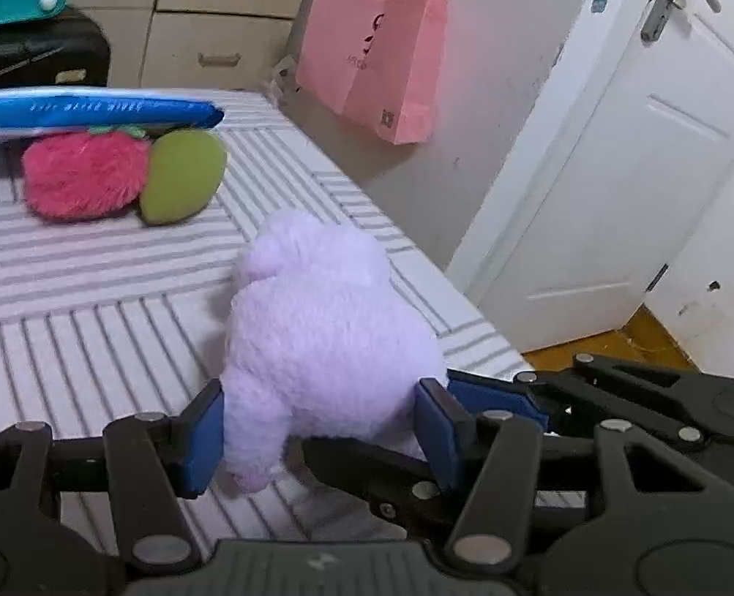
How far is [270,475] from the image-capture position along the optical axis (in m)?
0.176

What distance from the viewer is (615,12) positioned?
66.2cm

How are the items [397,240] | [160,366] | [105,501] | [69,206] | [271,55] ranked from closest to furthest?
[105,501], [160,366], [69,206], [397,240], [271,55]

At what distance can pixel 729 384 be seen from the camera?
163 millimetres

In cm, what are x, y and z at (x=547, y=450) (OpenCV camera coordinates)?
(3.7, 3.1, 10.3)

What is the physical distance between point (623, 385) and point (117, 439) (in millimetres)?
160

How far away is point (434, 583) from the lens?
0.179 ft

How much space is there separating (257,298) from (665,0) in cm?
86.1

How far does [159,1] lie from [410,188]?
2.018 feet

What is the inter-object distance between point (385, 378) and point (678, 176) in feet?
4.101

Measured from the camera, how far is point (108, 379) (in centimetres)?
17.7

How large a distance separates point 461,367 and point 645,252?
4.242 feet

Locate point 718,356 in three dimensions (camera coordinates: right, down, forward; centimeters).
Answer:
(107.9, 19.3, 141.2)

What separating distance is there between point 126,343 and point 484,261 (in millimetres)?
835

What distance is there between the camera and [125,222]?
240mm

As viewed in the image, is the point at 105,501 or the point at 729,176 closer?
the point at 105,501

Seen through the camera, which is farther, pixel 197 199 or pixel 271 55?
pixel 271 55

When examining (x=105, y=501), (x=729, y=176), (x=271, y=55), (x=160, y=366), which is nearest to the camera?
(x=105, y=501)

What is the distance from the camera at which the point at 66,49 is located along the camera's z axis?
0.660 meters

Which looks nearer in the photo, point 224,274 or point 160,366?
point 160,366

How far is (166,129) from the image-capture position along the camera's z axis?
0.242 m

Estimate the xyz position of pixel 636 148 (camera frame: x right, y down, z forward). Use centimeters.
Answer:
(53.1, -28.0, 94.6)

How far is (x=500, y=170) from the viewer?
805 millimetres
